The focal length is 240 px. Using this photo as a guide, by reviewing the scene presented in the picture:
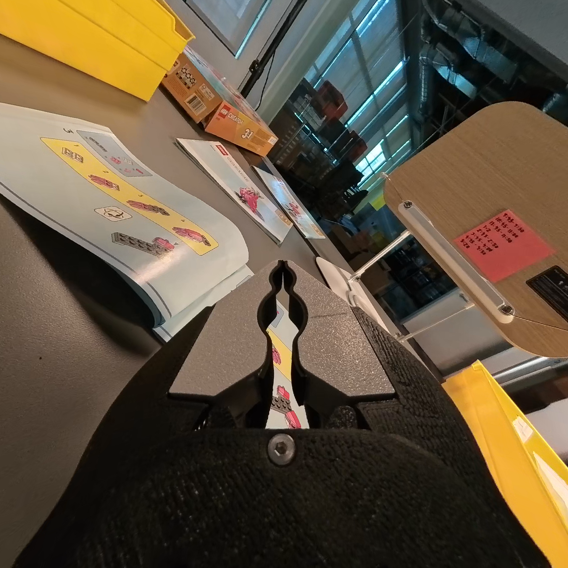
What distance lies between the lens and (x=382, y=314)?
528 millimetres

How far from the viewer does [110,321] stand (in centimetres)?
12.9

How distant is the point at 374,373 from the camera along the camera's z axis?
70 millimetres

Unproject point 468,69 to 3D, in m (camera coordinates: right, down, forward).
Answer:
(2.466, -2.870, 3.191)

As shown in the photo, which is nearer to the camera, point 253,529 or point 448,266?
point 253,529

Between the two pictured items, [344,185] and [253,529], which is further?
[344,185]

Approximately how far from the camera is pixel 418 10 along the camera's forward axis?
10.927 feet

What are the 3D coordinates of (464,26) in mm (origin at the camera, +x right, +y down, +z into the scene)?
(1991, -2842, 2627)

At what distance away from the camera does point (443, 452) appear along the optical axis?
0.174 ft

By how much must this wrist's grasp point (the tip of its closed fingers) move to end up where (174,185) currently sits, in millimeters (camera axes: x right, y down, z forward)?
(-116, -92, 101)

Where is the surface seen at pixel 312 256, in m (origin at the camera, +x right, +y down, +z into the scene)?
(0.052, -0.050, 0.431)

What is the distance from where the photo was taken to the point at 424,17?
10.160 feet

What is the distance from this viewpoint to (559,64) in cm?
184.0

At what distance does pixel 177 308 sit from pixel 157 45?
334 millimetres

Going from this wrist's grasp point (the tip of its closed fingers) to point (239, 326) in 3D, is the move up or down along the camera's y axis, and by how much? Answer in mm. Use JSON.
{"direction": "down", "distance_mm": 29}

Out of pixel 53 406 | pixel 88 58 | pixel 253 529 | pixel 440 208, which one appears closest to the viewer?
pixel 253 529

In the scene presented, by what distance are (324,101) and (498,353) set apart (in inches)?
170.80

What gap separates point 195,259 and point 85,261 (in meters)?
0.061

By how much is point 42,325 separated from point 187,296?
0.067 m

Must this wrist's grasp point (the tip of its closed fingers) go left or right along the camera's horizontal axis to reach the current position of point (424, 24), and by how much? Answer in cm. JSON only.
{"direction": "right", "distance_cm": 187.2}

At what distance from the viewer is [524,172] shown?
1.099 feet

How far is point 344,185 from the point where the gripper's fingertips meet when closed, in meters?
4.001

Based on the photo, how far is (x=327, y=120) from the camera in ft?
12.410

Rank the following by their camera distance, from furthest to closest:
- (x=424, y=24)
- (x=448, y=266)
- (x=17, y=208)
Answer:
1. (x=424, y=24)
2. (x=448, y=266)
3. (x=17, y=208)

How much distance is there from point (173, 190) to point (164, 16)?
208mm

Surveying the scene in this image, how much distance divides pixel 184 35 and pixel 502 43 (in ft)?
12.771

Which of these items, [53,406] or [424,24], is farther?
[424,24]
